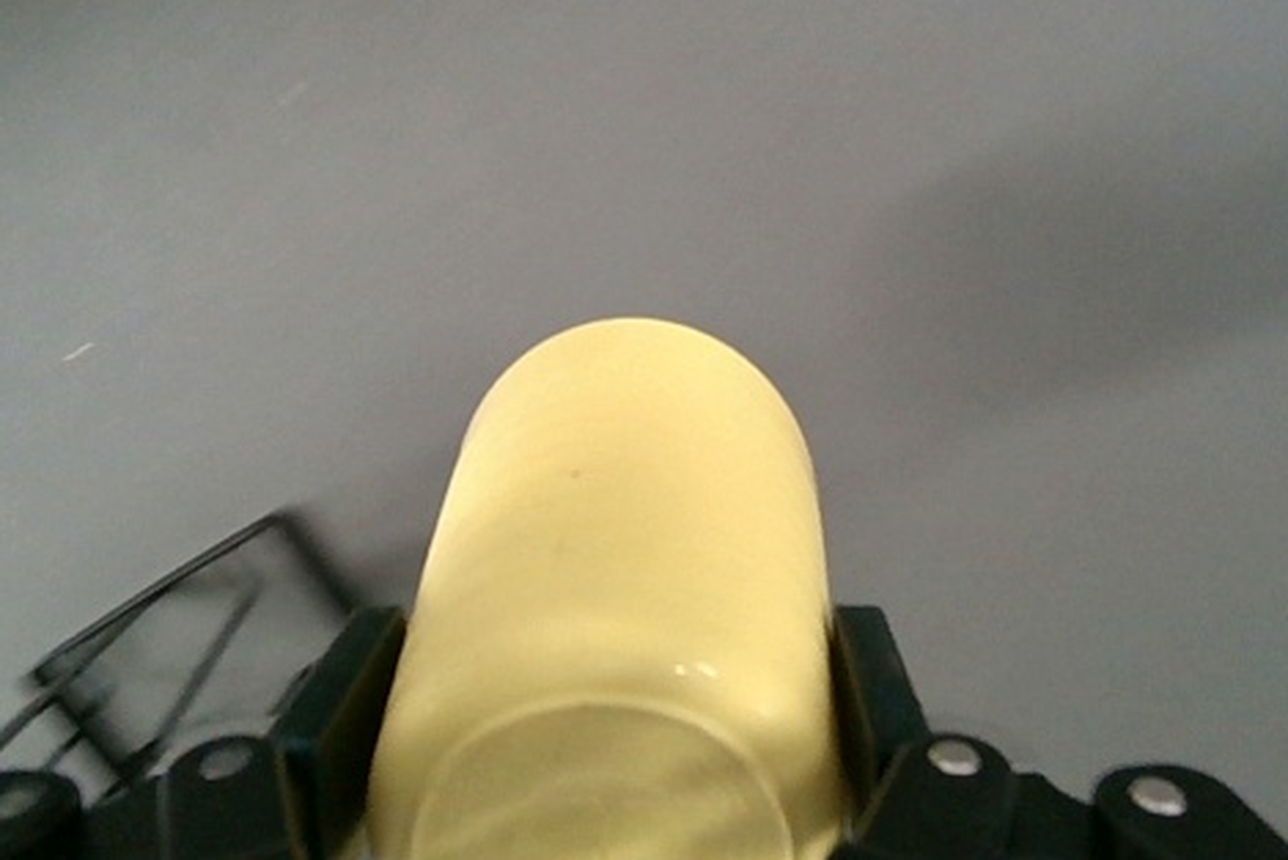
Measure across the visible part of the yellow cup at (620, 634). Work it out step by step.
Actual size ~ 5.5 cm
Opposite edges: (410, 634), (828, 634)
Size in pixels = 828 - 410 = 418 px
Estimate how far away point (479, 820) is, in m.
0.124
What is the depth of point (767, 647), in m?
0.130
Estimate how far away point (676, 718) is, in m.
0.121
